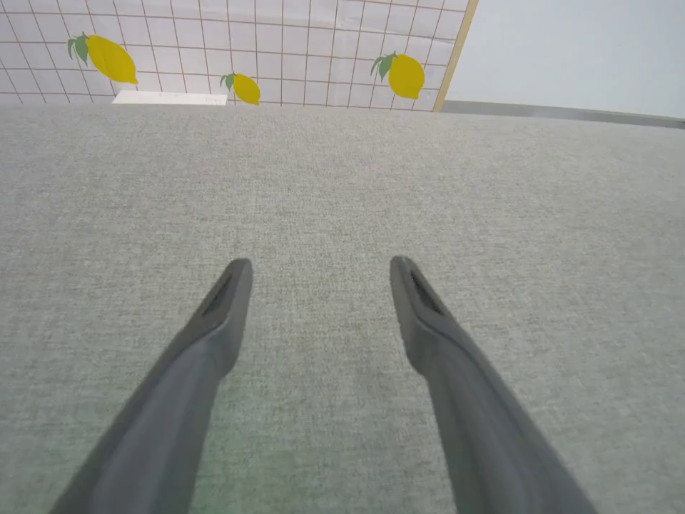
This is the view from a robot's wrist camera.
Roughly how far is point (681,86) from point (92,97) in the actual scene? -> 56.9 inches
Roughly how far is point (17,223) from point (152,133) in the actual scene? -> 3.5 inches
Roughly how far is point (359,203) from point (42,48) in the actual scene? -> 28.7 inches
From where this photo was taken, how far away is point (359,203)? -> 7.0 inches
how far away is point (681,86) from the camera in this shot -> 38.4 inches
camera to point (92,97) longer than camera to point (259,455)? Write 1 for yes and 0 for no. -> 1
